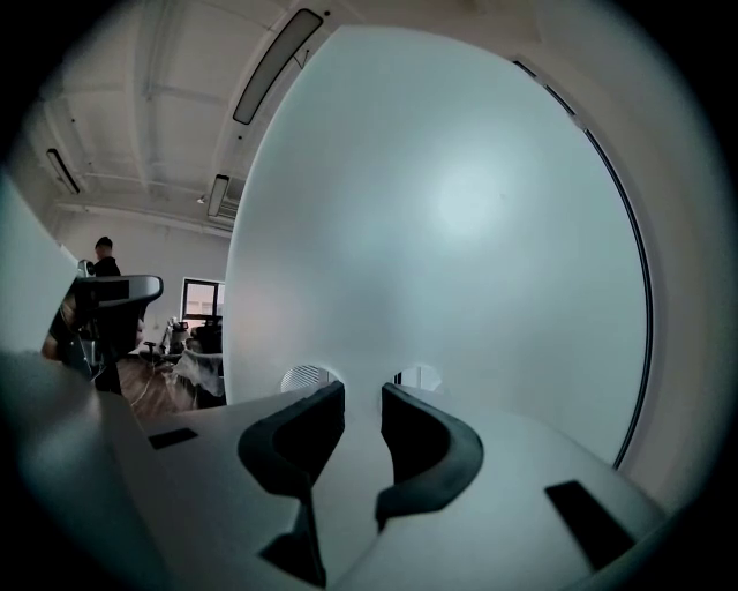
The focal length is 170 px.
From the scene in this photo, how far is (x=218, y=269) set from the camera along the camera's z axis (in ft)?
10.807

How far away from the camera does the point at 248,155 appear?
6.957 ft

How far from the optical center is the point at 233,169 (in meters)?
2.320

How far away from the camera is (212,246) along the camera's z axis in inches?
124.11
